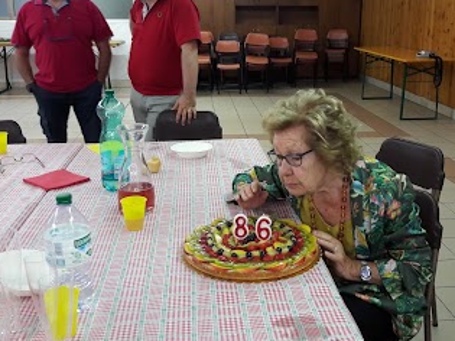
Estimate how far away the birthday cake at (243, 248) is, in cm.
158.9
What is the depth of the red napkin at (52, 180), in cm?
227.3
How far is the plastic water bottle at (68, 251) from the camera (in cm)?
147.7
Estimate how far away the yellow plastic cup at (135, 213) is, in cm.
180.6
